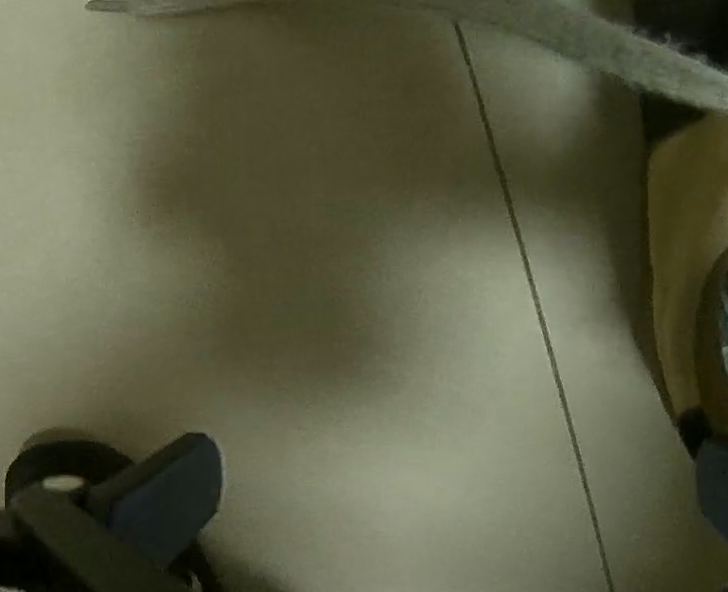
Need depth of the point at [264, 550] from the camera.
It's roughly 0.348 m from the lens.
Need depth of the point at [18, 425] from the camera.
It's roughly 0.350 m from the lens.
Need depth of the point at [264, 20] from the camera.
It's roughly 0.239 m from the lens.
